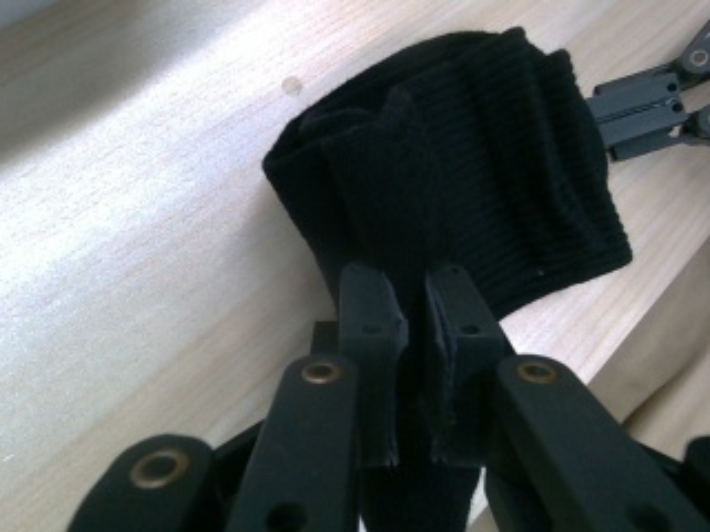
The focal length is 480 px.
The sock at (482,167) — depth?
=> 13.8 centimeters
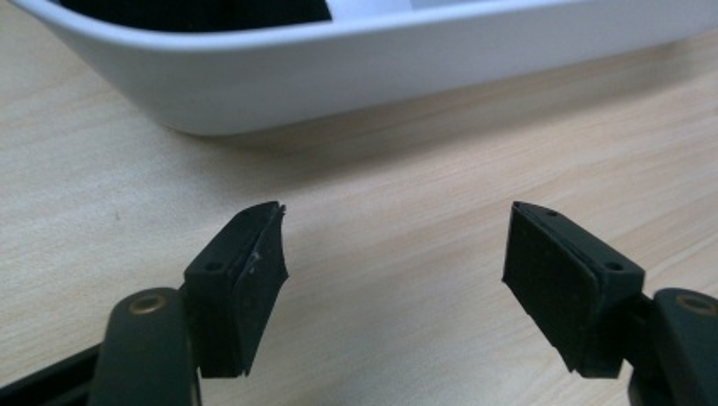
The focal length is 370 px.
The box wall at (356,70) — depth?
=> 8.9 centimeters
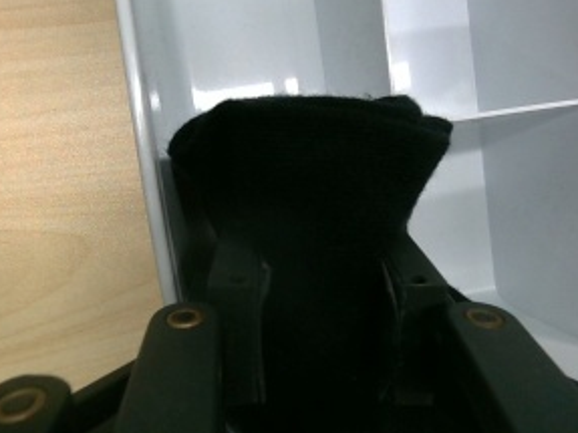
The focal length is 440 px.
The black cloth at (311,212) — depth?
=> 8.5 centimeters
